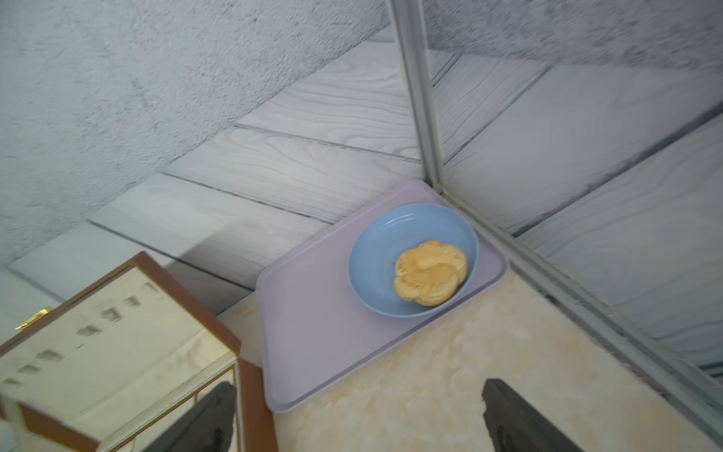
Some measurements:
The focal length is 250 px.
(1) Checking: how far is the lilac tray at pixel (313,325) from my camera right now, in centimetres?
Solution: 39.4 centimeters
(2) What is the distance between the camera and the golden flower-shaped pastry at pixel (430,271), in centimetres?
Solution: 33.6 centimeters
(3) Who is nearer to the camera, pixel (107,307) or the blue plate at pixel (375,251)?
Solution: pixel (107,307)
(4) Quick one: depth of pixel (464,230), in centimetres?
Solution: 36.7 centimeters
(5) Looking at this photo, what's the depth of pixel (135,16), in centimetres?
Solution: 27.5 centimeters
